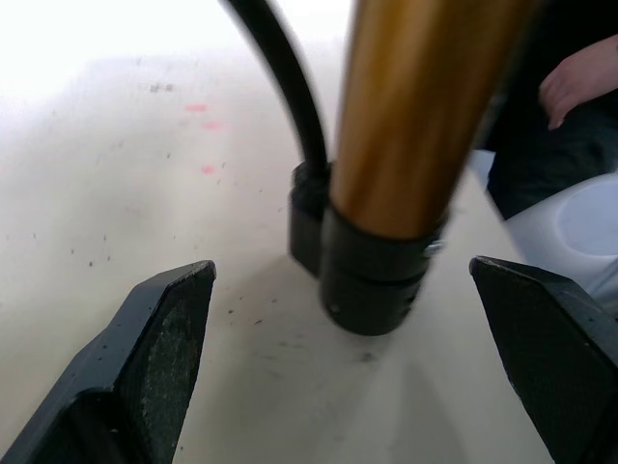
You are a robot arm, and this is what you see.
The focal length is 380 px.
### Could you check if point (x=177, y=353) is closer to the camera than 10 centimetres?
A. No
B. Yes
B

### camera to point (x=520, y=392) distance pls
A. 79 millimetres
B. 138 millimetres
A

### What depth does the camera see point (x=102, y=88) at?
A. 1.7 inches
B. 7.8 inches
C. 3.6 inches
B

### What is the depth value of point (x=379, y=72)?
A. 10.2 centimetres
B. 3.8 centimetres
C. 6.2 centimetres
C

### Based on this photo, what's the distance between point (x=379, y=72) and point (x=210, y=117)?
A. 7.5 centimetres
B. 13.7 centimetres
B

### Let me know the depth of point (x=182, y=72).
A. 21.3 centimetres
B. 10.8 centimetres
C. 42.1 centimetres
A

